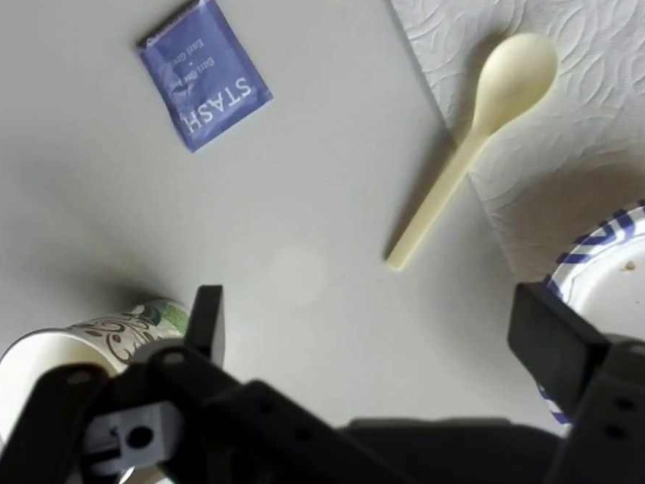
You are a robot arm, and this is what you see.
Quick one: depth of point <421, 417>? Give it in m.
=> 0.345m or so.
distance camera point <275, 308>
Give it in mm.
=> 349mm or so.
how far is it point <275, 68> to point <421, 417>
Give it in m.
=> It comes to 0.235m.
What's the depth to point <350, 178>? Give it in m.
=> 0.325m, roughly.
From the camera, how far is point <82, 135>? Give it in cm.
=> 35.2cm, roughly.
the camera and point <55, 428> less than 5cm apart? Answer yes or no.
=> No
